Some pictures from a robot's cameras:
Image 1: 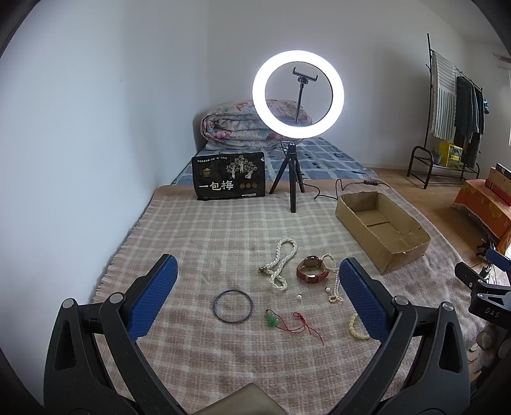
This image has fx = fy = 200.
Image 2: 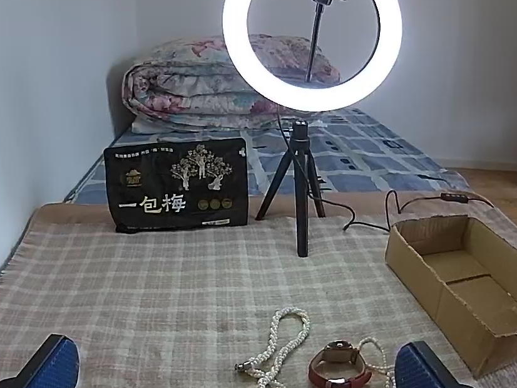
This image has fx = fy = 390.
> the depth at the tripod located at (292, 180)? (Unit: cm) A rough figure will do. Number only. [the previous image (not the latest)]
58
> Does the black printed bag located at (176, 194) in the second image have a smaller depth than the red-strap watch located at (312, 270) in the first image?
no
